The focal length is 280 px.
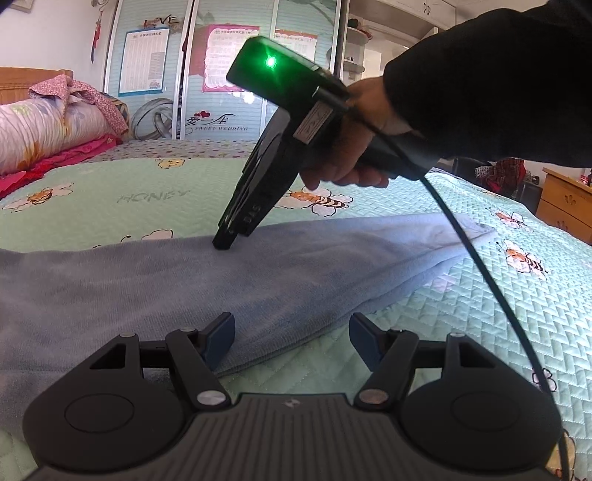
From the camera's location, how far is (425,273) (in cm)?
24.6

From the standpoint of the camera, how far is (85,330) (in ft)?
0.42

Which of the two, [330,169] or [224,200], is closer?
[330,169]

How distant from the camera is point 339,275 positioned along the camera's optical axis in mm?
210

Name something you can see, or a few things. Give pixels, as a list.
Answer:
- black cable [477, 259]

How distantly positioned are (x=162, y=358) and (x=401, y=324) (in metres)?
0.16

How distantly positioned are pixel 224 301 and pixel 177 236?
0.507 ft

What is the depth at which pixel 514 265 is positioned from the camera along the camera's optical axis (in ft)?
0.99

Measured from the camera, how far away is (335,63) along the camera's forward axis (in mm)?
1928

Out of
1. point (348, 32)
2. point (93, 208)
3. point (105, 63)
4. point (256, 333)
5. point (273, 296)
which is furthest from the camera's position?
point (348, 32)

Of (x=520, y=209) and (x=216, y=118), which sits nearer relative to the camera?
(x=520, y=209)

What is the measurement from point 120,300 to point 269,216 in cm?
23.6

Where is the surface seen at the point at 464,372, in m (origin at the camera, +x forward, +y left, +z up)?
(0.062, -0.050, -0.035)

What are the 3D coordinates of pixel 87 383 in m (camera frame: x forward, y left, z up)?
(0.054, 0.057, -0.037)

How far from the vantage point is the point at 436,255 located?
264 mm

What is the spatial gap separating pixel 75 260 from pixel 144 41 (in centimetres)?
234.2

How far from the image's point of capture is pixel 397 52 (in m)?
2.46

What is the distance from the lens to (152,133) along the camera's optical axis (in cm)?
188.7
